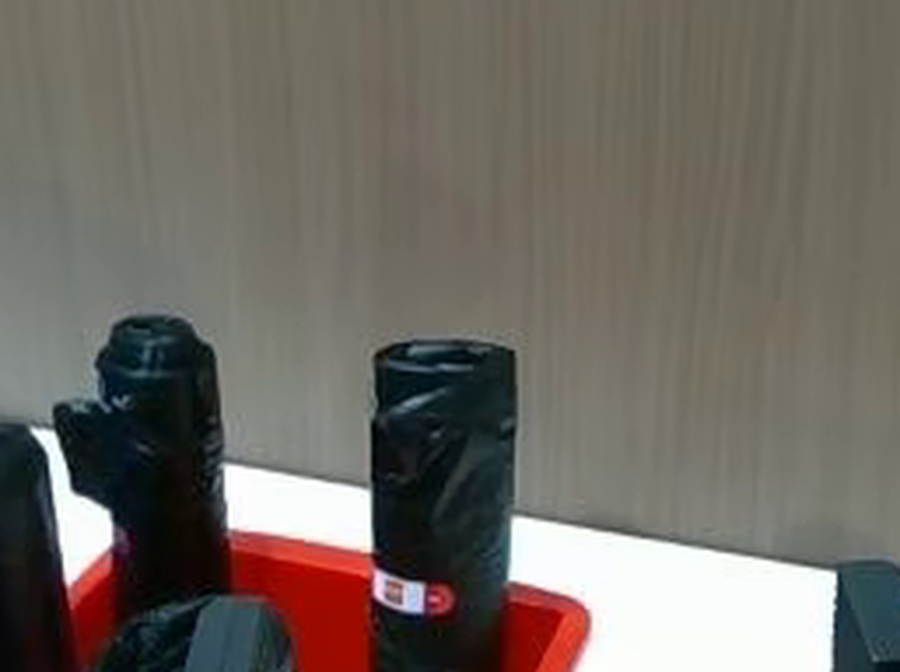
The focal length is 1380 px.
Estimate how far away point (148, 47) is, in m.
0.638
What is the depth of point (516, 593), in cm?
46.6
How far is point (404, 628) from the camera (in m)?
0.430
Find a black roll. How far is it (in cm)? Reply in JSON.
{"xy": [439, 390], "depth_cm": 41.8}
